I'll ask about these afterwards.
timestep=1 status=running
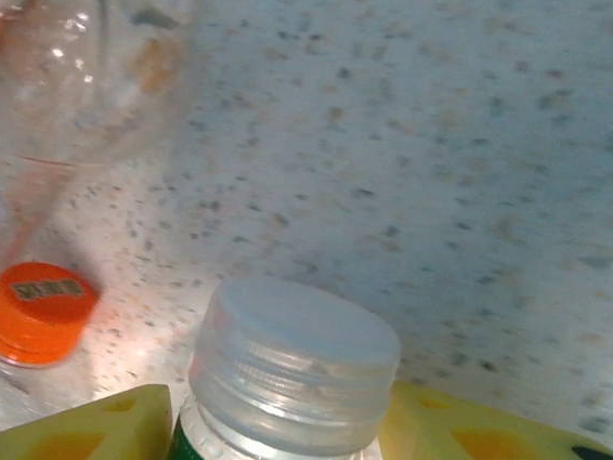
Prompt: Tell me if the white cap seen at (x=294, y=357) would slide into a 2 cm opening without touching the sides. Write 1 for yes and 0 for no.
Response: 0

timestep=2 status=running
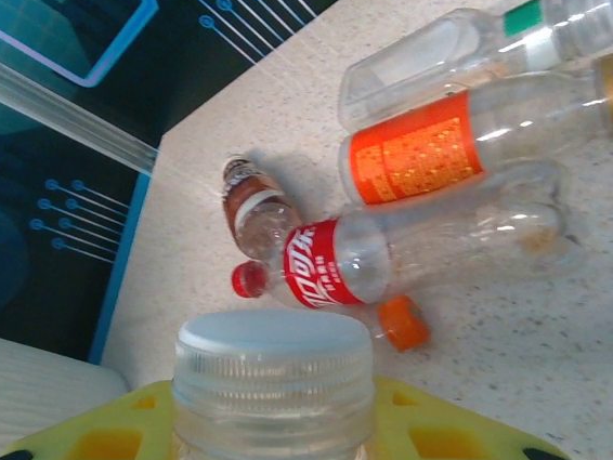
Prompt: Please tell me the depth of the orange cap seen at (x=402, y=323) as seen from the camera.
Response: roughly 23.9 cm

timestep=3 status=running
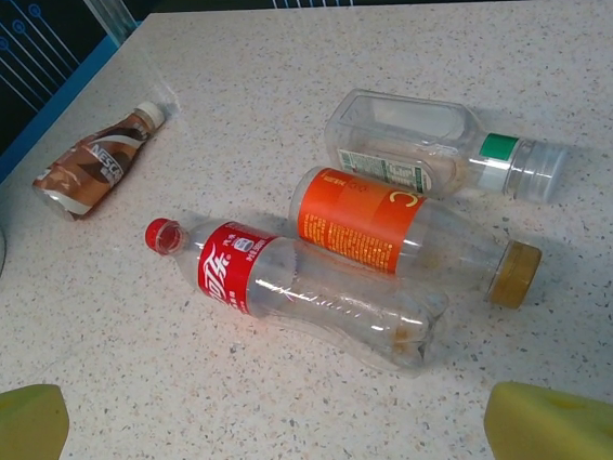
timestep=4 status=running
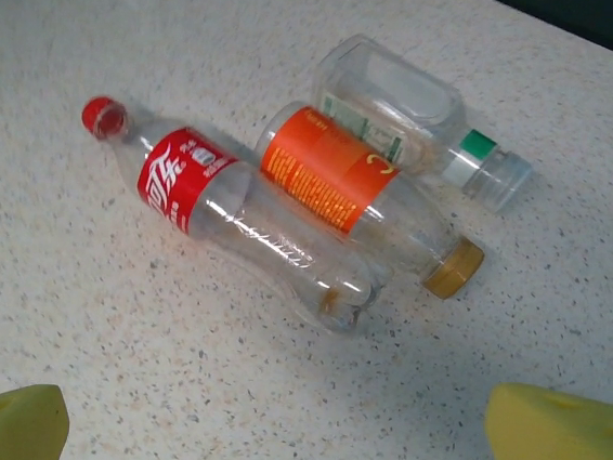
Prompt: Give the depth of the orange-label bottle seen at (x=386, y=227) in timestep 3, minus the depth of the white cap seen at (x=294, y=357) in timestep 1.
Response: 19.4 cm

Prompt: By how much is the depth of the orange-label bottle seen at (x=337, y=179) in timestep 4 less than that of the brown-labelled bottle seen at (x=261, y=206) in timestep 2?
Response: 7.4 cm

